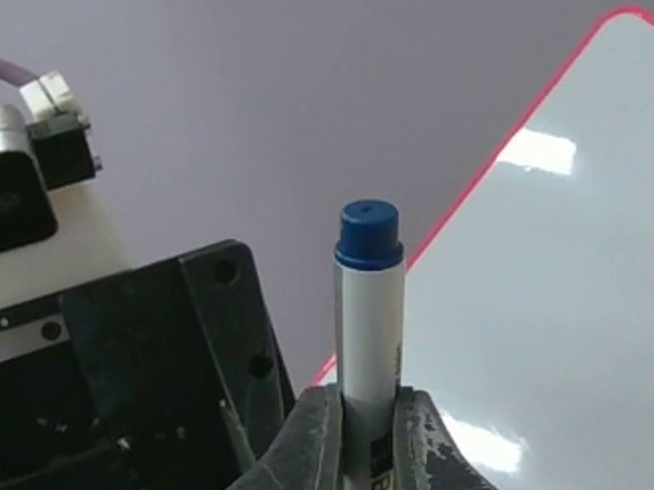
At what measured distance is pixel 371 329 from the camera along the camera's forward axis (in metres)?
0.128

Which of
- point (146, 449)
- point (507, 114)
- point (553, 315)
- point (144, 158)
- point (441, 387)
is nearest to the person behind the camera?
point (146, 449)

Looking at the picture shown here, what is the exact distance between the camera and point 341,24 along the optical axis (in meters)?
0.856

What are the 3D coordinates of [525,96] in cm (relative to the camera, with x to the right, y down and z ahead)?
(20.9, -15.6, 89.9)

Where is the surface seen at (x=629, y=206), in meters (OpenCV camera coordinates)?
(0.203, -0.026, 0.569)

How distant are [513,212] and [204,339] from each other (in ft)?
1.345

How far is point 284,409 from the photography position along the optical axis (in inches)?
10.25

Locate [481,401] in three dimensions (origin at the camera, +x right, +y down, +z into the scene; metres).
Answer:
(0.111, 0.112, 0.612)

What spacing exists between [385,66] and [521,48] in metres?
0.149

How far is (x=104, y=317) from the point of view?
26.4cm

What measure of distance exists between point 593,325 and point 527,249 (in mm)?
79

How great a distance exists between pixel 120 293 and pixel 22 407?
0.145 feet

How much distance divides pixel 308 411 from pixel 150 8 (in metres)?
0.750

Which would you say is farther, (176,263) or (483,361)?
(483,361)

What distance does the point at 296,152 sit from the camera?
0.851m

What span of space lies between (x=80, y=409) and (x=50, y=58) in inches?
23.80

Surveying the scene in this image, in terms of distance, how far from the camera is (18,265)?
0.924 ft

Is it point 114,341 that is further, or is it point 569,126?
point 569,126

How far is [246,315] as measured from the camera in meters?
0.266

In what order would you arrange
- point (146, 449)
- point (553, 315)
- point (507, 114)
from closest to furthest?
point (146, 449) → point (553, 315) → point (507, 114)

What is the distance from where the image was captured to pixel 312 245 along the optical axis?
2.812ft

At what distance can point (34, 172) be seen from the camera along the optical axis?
264 mm

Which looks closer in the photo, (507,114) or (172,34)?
(172,34)
